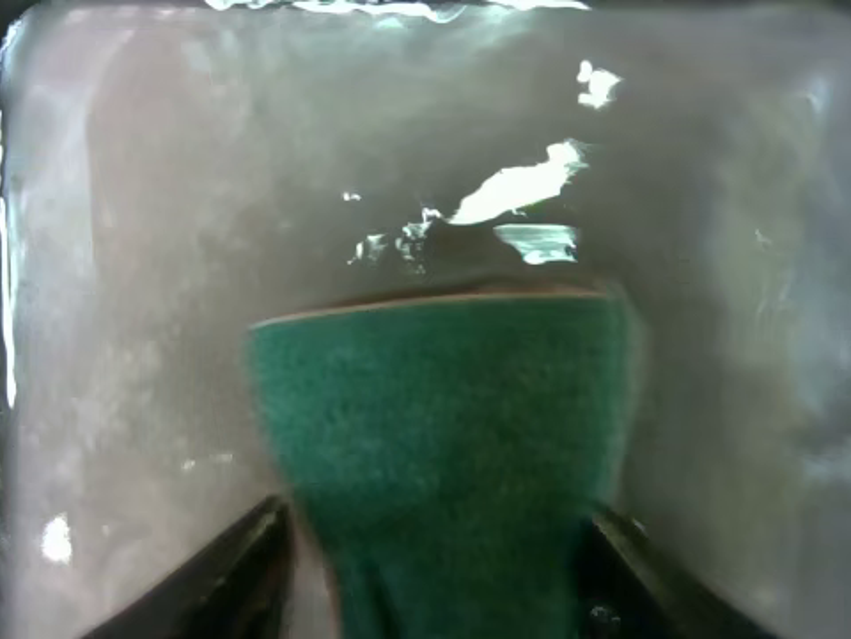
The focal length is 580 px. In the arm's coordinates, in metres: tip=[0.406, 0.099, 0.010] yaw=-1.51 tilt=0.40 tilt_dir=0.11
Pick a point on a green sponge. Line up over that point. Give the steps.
Green sponge: pixel (442, 400)
Where the gripper would land: (429, 528)
Offset right in the picture ≈ 0.002 m
Offset up in the picture ≈ 0.023 m
Picture right, in the arm's axes = (cos(yaw), sin(yaw)) = (cos(-1.51), sin(-1.51)) = (0.061, -0.998)
Picture up, in the arm's axes = (-sin(yaw), cos(yaw)) = (0.998, 0.061)
Move = offset right × picture right + offset up × picture up = 0.002 × (0.061, -0.998) + 0.023 × (0.998, 0.061) = (0.023, -0.001) m
Target = tip + move = (0.406, 0.099) + (0.023, -0.001) = (0.429, 0.098) m
Distance to move = √(0.023² + (-0.001)²) = 0.023 m
Already lined up (within 0.02 m)? 0.023 ≥ 0.02, so no
